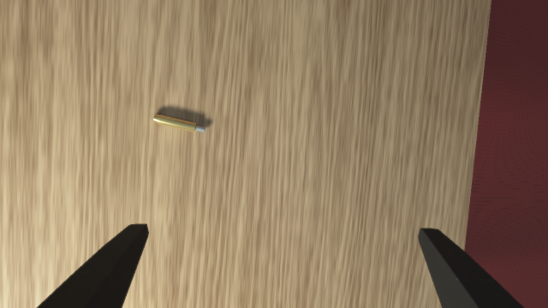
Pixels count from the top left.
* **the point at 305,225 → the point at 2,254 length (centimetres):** 30.6
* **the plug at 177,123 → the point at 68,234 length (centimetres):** 15.0
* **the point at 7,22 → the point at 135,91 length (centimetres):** 11.9
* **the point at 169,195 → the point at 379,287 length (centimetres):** 30.2
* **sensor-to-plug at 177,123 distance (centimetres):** 36.4
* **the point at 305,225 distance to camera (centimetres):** 43.3
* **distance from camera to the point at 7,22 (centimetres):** 31.7
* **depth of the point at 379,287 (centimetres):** 47.9
